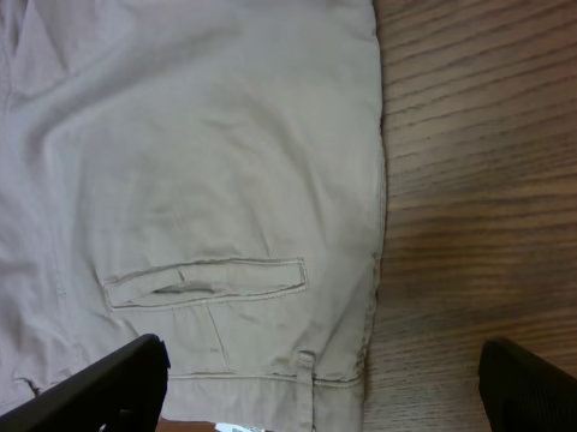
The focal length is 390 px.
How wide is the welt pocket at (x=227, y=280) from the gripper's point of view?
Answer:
2.9 cm or so.
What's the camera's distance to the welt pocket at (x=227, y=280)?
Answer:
Somewhere near 27.6 cm.
